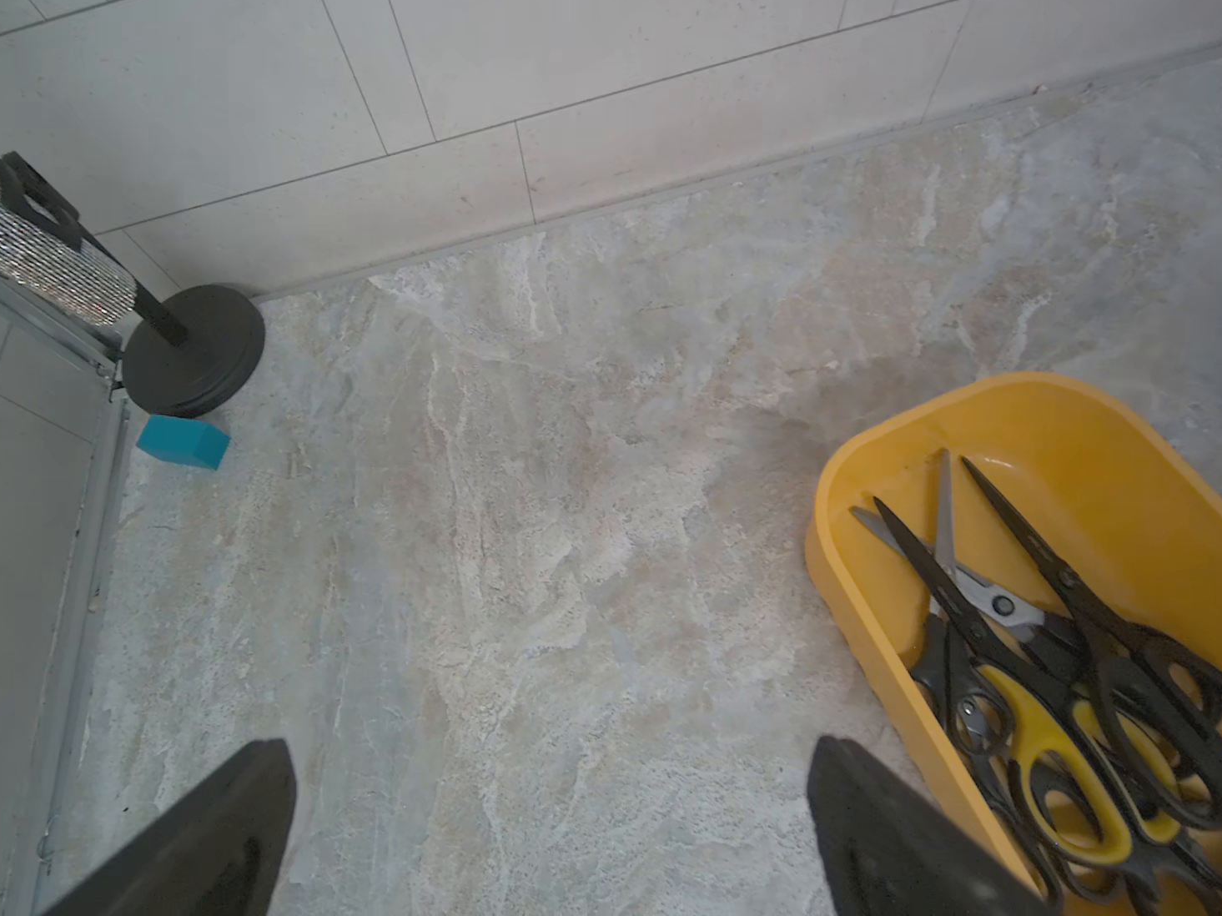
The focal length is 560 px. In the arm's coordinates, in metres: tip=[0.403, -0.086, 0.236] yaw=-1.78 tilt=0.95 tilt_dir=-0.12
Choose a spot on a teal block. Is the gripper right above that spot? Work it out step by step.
Teal block: at (183, 441)
Spot straight below the gripper: (613, 748)
Error right in the picture ≈ -0.289 m
Error up in the picture ≈ 0.178 m
Picture right, in the arm's axes = (cos(yaw), sin(yaw)) = (cos(-1.78), sin(-1.78)) = (-0.208, -0.978)
Picture up, in the arm's axes = (-sin(yaw), cos(yaw)) = (0.978, -0.208)
Move = error right · picture right + error up · picture up = -0.289 · (-0.208, -0.978) + 0.178 · (0.978, -0.208) = (0.234, 0.246) m
Goal = tip + move = (0.403, -0.086) + (0.234, 0.246) = (0.637, 0.160) m
Length of the move = √(0.234² + 0.246²) = 0.340 m
Lined up (within 0.02 m)? 0.340 ≥ 0.02, so no
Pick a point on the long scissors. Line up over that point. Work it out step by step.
Long scissors: at (1134, 656)
Spot straight below the gripper: (613, 748)
Error right in the picture ≈ 0.249 m
Error up in the picture ≈ 0.035 m
Picture right, in the arm's axes = (cos(yaw), sin(yaw)) = (cos(-1.78), sin(-1.78)) = (-0.208, -0.978)
Picture up, in the arm's axes = (-sin(yaw), cos(yaw)) = (0.978, -0.208)
Move = error right · picture right + error up · picture up = 0.249 · (-0.208, -0.978) + 0.035 · (0.978, -0.208) = (-0.018, -0.251) m
Goal = tip + move = (0.403, -0.086) + (-0.018, -0.251) = (0.385, -0.337) m
Length of the move = √((-0.018)² + (-0.251)²) = 0.252 m
Lined up before the move (within 0.02 m)? 0.252 ≥ 0.02, so no
